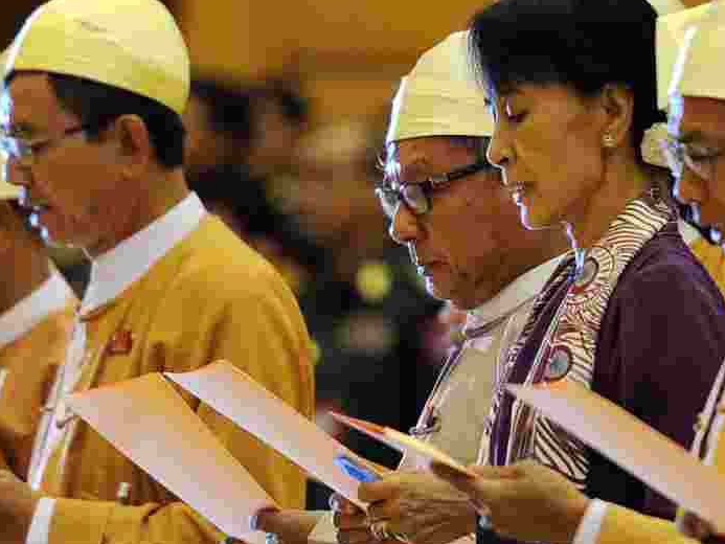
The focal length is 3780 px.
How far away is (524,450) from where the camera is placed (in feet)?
17.2

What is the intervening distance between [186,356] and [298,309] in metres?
0.24

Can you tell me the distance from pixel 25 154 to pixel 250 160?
7.27 metres

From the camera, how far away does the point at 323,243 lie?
45.6ft

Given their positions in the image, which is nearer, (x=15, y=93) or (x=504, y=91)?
(x=504, y=91)

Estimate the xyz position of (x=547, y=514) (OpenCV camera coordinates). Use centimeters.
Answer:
(22, 29, 447)

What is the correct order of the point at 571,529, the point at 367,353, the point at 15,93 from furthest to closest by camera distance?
1. the point at 367,353
2. the point at 15,93
3. the point at 571,529

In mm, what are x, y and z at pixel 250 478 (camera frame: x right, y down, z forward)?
(-175, 323, 5904)

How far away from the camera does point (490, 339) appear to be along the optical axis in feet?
20.3

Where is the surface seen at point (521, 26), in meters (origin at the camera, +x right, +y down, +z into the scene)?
(0.23, -0.35, 5.38)

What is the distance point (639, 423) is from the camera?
426cm

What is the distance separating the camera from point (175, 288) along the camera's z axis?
6887 millimetres

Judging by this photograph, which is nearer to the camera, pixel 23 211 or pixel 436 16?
pixel 23 211

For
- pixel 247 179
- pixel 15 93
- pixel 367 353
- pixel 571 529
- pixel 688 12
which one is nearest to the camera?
pixel 571 529

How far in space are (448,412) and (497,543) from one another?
2.60ft

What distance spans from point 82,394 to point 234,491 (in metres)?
0.29

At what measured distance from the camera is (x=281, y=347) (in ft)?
21.8

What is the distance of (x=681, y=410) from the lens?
498cm

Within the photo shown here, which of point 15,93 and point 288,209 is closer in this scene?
point 15,93

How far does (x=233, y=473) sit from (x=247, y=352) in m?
0.75

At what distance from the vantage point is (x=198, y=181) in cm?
1384

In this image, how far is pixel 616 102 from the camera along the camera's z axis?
213 inches

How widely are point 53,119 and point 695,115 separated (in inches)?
104
